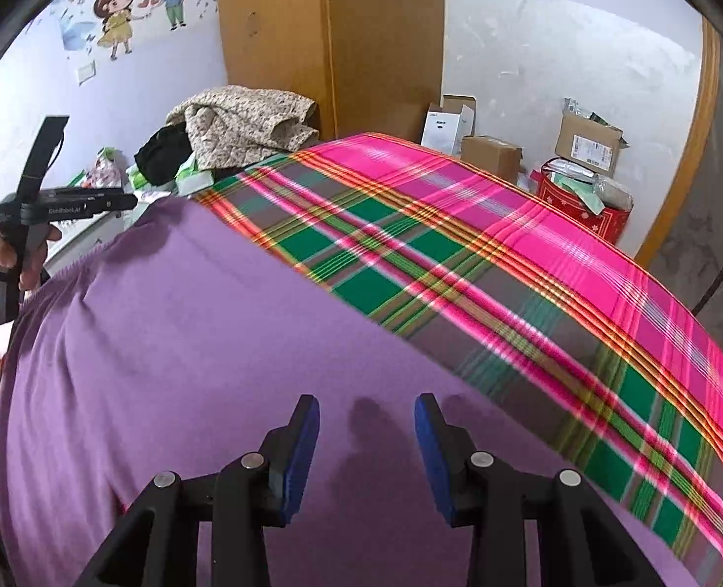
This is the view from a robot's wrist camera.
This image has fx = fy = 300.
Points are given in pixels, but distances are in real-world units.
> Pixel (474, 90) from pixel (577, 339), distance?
approx. 116.7 centimetres
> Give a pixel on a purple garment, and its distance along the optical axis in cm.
(198, 322), 19.1 centimetres
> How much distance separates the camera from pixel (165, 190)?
approx. 69.9 centimetres
